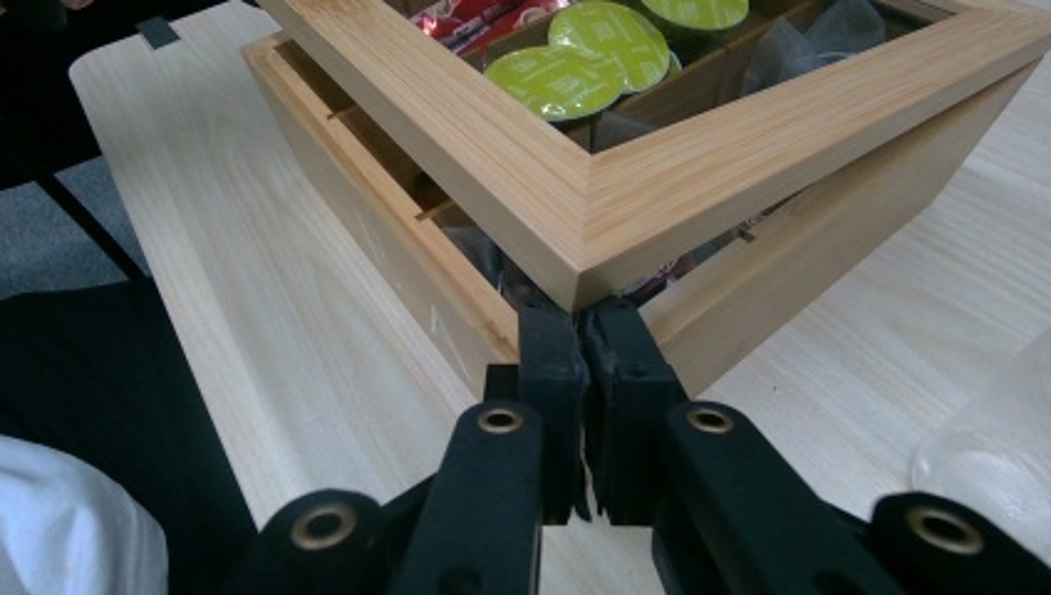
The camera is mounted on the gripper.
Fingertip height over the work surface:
4 inches
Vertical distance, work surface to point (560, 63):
3 inches
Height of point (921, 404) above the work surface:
0 inches
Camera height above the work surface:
8 inches
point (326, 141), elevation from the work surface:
3 inches
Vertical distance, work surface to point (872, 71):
4 inches
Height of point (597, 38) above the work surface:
3 inches
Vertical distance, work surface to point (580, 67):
3 inches
